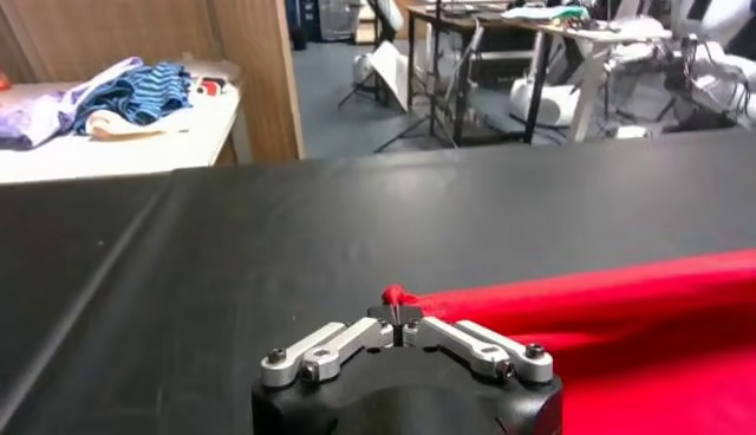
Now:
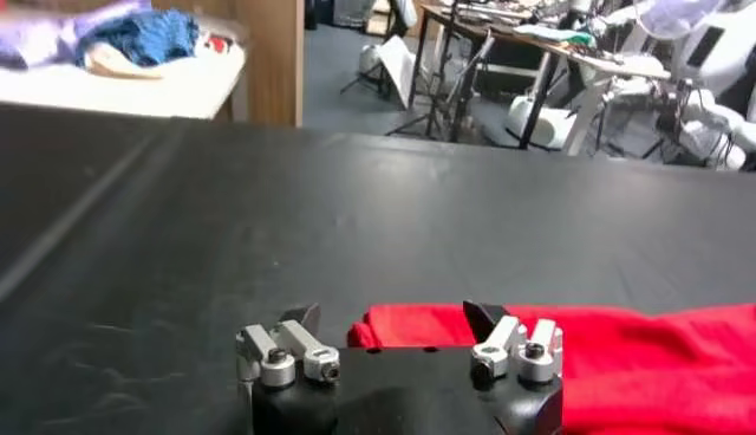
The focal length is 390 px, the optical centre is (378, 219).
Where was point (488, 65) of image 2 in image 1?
[481, 54]
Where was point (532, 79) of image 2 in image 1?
[528, 60]
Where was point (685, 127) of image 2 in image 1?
[696, 83]
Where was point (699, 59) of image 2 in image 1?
[700, 11]
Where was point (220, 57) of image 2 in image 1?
[214, 99]
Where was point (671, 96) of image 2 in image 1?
[676, 54]
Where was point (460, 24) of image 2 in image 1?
[446, 19]
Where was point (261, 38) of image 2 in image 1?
[253, 72]
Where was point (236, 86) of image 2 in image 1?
[234, 125]
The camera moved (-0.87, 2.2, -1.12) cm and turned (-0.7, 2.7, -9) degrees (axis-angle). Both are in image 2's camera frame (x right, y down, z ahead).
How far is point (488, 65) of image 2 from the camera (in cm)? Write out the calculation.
In image 1: (481, 54)
Lens distortion: small
Without the rotation = (481, 54) rotated by (0.7, -2.7, 9) degrees = (487, 67)
Parallax in y = 67 − 65 = 2 px, too small to triangulate
Estimated depth ≈ 383.1 cm
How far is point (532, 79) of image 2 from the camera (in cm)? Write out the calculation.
In image 1: (528, 60)
Lens distortion: small
Without the rotation = (528, 60) rotated by (0.7, -2.7, 9) degrees = (531, 81)
Parallax in y = 81 − 79 = 2 px, too small to triangulate
Estimated depth ≈ 377.2 cm
